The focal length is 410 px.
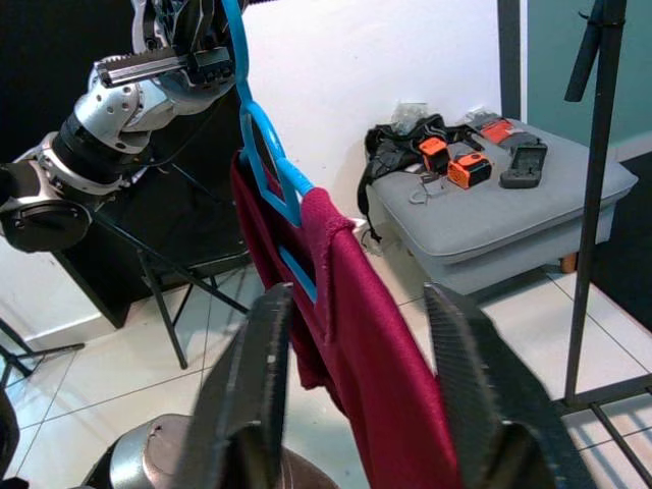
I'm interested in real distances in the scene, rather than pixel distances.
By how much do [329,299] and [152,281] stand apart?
97.9cm

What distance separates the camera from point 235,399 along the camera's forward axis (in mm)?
70

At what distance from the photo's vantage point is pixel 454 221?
0.944 m

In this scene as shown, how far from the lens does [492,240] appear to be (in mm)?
910

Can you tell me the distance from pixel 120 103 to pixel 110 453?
0.962 ft

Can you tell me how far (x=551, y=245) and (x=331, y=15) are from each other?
2.635 ft

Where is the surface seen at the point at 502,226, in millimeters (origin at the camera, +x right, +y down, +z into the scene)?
(389, -27, 910)

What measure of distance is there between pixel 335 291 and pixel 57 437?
52.99 inches

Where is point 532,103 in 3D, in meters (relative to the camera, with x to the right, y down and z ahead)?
(0.638, -0.423, 1.272)

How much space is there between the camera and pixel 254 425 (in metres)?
0.066

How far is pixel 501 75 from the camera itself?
1.212 m

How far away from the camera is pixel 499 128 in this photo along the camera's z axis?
114.7 centimetres

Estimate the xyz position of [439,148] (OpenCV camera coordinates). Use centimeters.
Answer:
(28.5, -23.2, 104.5)

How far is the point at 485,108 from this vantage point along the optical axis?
1.254 m

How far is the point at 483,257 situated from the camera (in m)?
0.944

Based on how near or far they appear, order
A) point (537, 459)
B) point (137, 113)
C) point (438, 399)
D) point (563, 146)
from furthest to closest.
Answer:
point (563, 146), point (137, 113), point (438, 399), point (537, 459)

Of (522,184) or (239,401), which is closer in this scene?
(239,401)

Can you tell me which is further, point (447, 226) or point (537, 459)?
point (447, 226)

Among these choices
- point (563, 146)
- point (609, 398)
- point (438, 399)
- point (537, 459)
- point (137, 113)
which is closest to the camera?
point (537, 459)

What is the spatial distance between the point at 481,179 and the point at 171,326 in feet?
3.042

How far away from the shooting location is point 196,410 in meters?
0.072

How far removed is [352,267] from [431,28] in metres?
1.167
